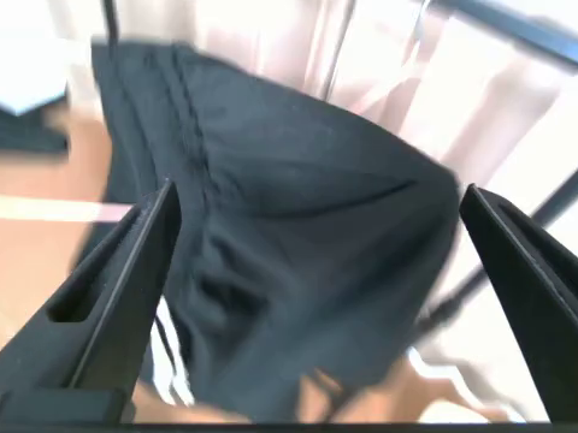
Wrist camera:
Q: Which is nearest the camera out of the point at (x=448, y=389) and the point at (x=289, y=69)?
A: Of the point at (x=448, y=389) and the point at (x=289, y=69), the camera is closer to the point at (x=289, y=69).
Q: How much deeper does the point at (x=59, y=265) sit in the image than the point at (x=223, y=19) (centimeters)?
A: Taking the point at (x=223, y=19) as the reference, the point at (x=59, y=265) is farther away by 34.6 centimeters.
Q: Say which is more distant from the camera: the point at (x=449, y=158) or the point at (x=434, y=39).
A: Comparing the point at (x=434, y=39) and the point at (x=449, y=158), the more distant object is the point at (x=449, y=158).
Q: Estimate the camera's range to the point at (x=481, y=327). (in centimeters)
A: From the viewpoint of this photo, the point at (x=481, y=327) is 118.3 centimeters away.
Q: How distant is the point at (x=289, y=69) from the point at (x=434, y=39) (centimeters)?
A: The vector from the point at (x=434, y=39) to the point at (x=289, y=69) has a length of 38.9 centimeters.
